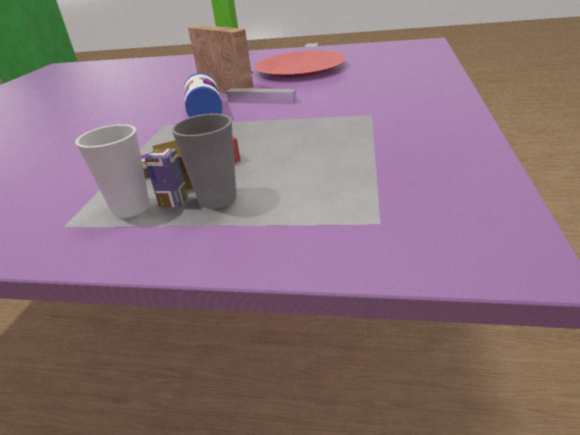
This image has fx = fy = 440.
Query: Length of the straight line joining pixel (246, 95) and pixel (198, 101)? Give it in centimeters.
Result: 13 cm
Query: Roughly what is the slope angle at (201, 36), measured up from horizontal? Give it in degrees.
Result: 90 degrees
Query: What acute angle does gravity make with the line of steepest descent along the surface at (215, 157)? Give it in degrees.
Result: 6 degrees
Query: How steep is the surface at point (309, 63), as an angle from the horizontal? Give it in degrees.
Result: 2 degrees
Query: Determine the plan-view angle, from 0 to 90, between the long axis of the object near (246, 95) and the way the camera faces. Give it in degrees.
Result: 66 degrees
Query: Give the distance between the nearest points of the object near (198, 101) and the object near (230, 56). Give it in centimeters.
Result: 4 cm
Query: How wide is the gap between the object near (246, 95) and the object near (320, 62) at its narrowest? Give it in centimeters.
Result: 12 cm
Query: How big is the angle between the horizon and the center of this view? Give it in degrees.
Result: 32 degrees
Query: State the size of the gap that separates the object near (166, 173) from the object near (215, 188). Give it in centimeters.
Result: 1 cm
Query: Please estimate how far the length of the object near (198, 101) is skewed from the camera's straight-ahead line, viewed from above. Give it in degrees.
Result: 9 degrees
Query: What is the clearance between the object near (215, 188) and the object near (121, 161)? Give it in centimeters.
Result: 4 cm
